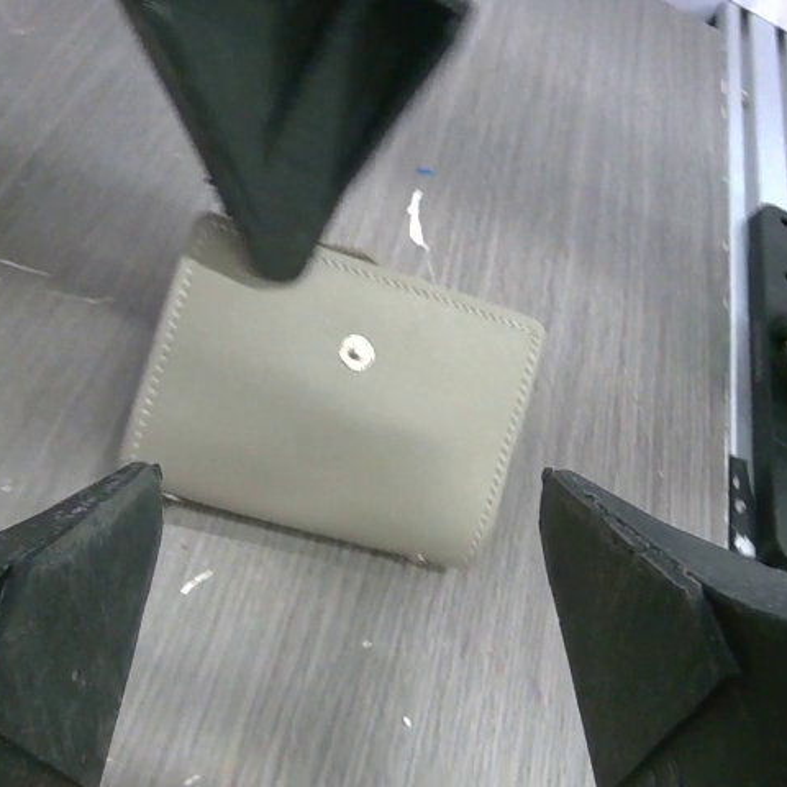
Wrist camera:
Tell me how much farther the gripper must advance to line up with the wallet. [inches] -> 1.5 inches
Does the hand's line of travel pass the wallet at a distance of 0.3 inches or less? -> no
